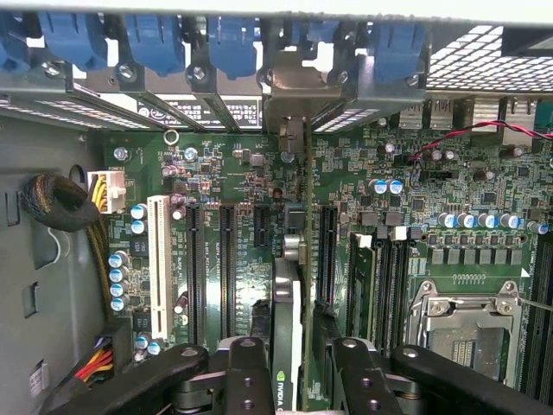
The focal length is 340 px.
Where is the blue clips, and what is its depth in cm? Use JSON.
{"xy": [228, 39], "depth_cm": 8.2}
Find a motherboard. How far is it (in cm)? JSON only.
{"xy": [448, 172], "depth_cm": 20.3}
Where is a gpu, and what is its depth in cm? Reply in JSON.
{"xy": [288, 333], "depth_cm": 13.7}
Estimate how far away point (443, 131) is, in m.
0.21
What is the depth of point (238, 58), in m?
0.09
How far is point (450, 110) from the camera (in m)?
0.19
